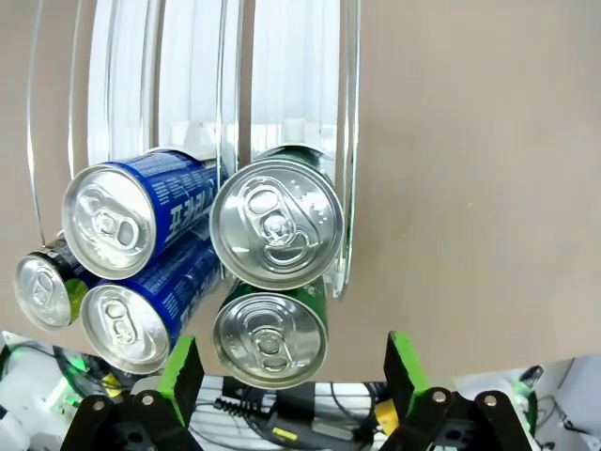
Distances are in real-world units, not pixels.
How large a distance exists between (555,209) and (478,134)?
0.11 metres

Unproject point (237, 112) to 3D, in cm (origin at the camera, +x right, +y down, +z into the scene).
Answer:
(-4.8, -9.1, 24.3)

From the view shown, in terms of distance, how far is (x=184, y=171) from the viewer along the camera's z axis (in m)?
0.17

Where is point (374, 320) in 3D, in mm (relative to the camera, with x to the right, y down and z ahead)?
(66, 78, 298)

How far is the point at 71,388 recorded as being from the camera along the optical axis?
1.612 ft

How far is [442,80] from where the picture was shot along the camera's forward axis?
0.24 metres

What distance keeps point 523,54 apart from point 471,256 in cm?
19.0

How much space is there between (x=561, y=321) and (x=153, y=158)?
1.365 ft

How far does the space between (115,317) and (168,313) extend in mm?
27

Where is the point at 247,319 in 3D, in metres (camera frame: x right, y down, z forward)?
(-0.023, 0.036, 0.140)

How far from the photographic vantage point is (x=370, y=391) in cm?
49.6

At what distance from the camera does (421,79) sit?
0.24 meters

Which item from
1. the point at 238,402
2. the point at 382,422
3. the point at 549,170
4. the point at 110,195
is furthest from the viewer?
the point at 238,402

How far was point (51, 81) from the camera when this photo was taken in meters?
0.24

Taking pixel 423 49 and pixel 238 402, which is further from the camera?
pixel 238 402

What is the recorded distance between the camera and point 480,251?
0.907ft

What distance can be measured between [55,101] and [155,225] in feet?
0.79

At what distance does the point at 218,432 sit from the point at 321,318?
54.1 cm

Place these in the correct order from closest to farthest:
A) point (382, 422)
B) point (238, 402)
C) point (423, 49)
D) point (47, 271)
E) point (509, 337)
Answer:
point (47, 271) < point (423, 49) < point (509, 337) < point (382, 422) < point (238, 402)

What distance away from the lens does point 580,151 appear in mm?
245

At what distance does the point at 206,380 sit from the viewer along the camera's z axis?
50.9 cm
